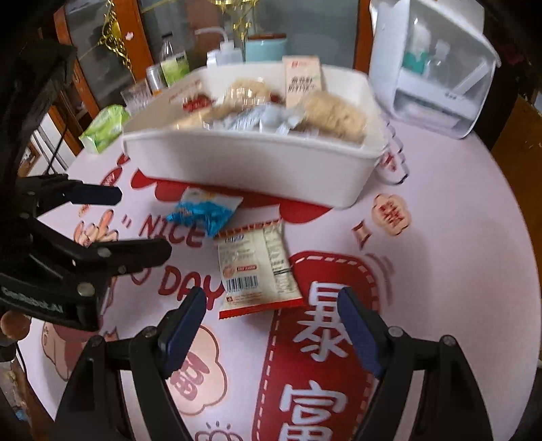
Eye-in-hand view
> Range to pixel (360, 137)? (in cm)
approx. 20.4 cm
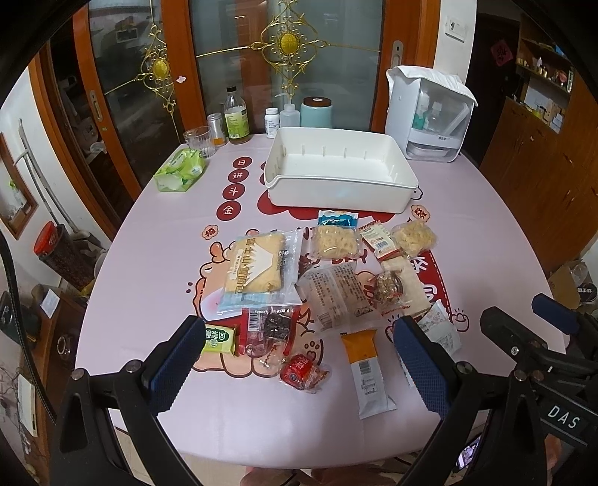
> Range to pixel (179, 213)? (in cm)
approx. 48.5 cm
